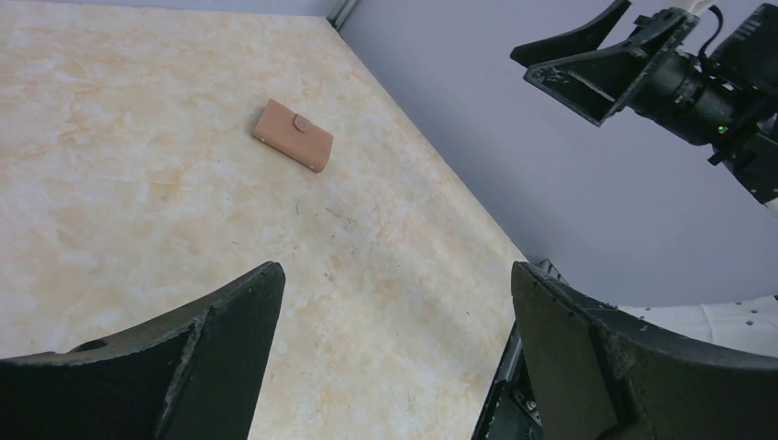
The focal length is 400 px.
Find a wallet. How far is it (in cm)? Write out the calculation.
Position in the image: (284, 130)
Edge pixels: (260, 116), (329, 155)
Span in pixels = √((329 - 260)² + (155 - 116)²) = 79 px
True span ≈ 10.4 cm
Depth = focal length · true span / span in pixels = 400 · 10.4 / 79 = 52.7 cm
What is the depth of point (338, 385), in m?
0.41
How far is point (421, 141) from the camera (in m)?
0.82
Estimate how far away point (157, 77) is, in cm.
47.5
